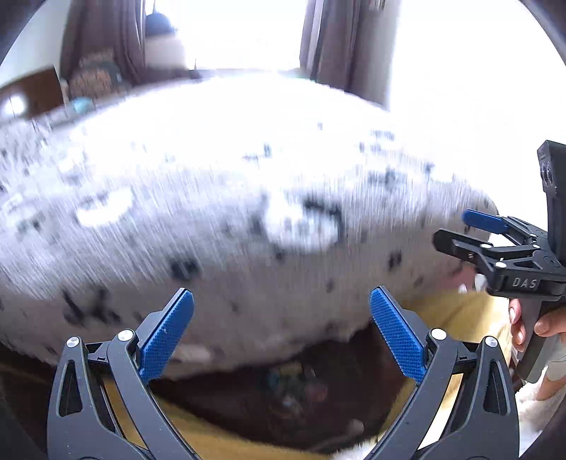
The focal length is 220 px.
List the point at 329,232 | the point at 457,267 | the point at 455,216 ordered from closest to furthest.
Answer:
the point at 329,232 → the point at 455,216 → the point at 457,267

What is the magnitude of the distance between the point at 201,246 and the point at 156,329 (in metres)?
0.130

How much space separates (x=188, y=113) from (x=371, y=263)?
593 mm

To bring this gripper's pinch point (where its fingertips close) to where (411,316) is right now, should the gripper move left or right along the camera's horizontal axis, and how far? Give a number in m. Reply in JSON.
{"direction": "right", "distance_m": 0.057}

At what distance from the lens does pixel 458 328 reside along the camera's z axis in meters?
0.277

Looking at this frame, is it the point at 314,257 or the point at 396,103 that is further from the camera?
the point at 396,103

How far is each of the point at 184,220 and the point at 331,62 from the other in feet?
6.209

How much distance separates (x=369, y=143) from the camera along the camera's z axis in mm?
449

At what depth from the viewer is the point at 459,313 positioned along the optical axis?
12.26 inches

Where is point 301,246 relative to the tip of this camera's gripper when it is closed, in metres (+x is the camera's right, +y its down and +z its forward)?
(0.017, -0.016, 0.085)

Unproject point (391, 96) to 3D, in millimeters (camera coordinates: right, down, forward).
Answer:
(872, -1069, 1382)

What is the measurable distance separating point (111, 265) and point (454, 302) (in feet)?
1.930

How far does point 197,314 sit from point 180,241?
72 mm

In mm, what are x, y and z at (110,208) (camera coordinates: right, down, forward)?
(-220, -24, 211)

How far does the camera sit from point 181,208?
0.224 meters

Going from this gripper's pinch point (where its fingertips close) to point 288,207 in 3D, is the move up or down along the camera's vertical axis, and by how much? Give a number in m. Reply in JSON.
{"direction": "up", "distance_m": 0.057}

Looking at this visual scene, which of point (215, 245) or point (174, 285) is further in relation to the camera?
point (215, 245)

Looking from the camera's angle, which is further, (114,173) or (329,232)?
(114,173)

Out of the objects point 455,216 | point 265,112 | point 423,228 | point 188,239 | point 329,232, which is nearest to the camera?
point 188,239

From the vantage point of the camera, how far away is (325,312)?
0.244 metres

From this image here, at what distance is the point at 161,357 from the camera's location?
0.067 metres

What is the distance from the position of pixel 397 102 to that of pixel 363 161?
5.002 ft

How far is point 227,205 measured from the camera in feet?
0.769

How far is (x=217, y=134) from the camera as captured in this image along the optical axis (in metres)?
0.398

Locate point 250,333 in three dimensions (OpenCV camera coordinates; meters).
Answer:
(-0.037, 0.118, 0.221)

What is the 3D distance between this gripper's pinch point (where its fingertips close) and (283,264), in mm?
77

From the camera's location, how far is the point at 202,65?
1.374m
